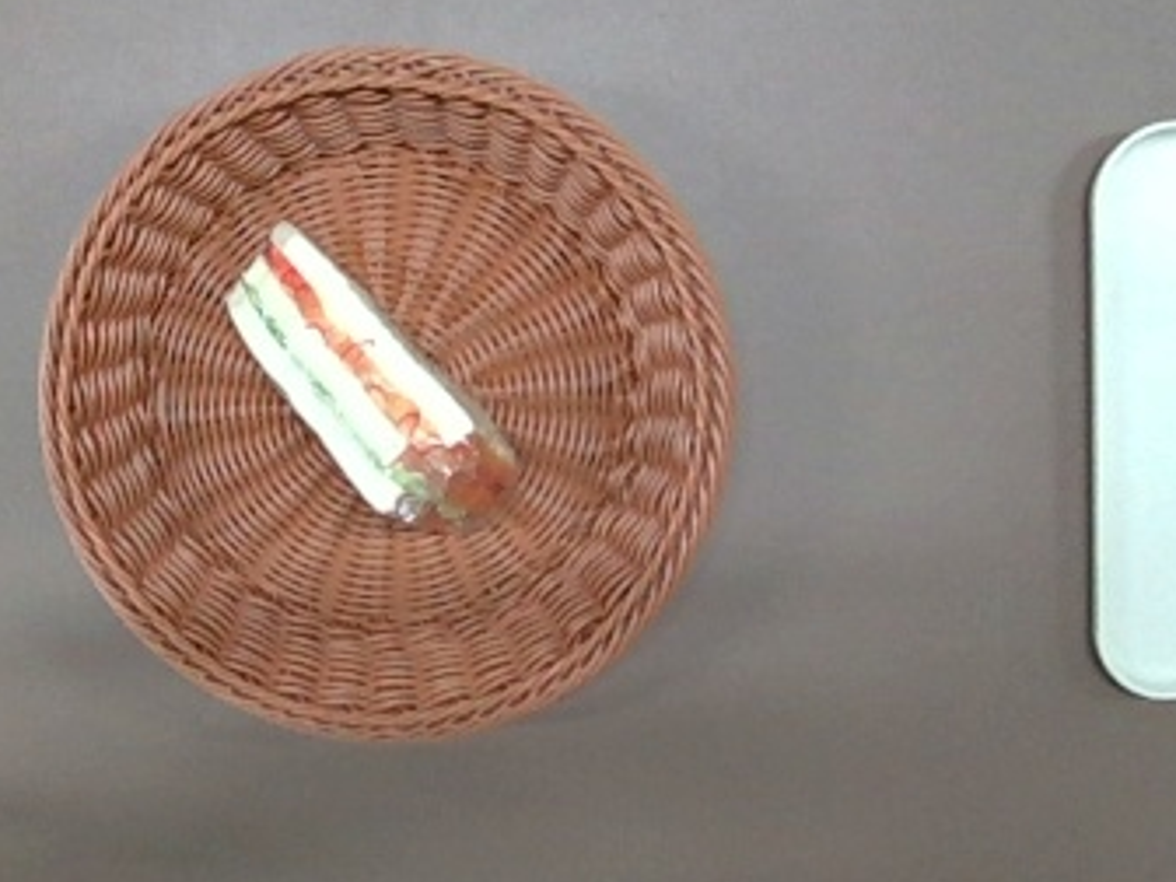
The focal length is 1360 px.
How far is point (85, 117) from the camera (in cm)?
61.3
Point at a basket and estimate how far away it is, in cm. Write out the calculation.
Pixel: (138, 502)
Edges: (40, 395), (733, 395)
Apparent size = 733 − 40 = 693 px
Physical size ≈ 29.3 cm
Depth = focal length × physical size ÷ apparent size = 1360 × 29.3 ÷ 693 = 57.5 cm
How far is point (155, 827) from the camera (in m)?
0.66
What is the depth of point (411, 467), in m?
0.51
